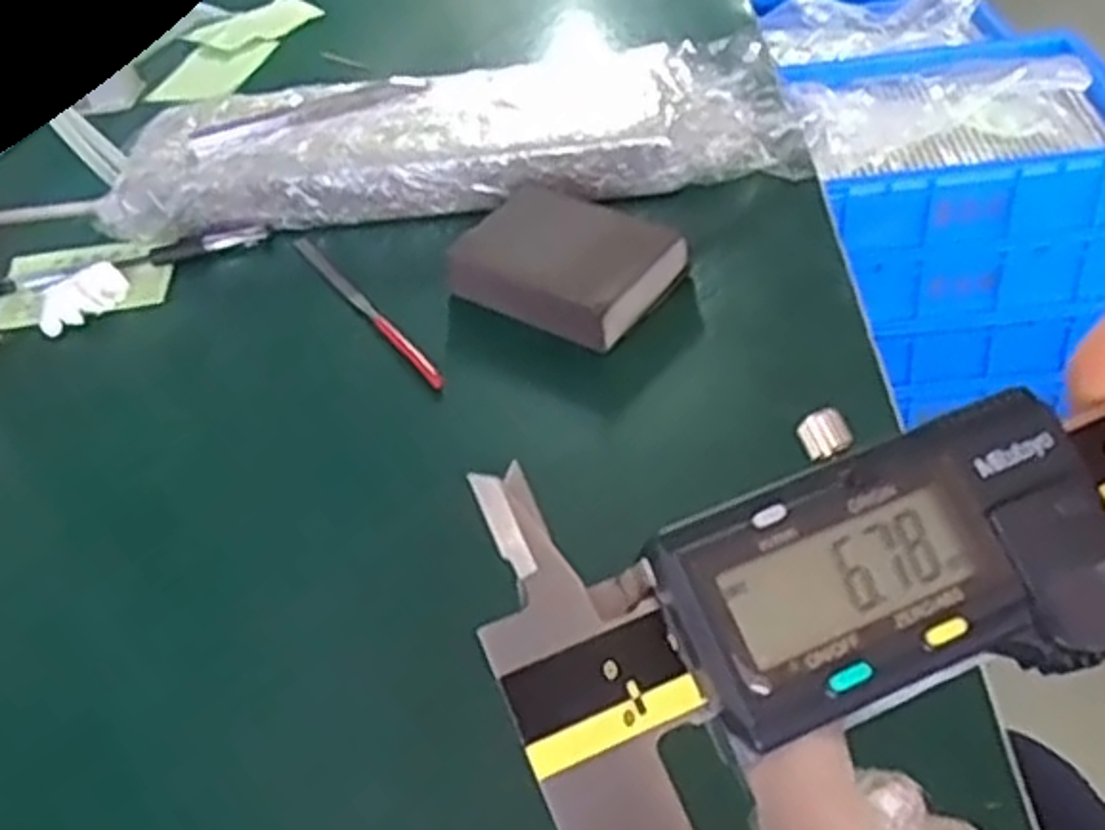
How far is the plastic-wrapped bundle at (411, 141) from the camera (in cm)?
62.8
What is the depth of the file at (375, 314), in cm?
56.3
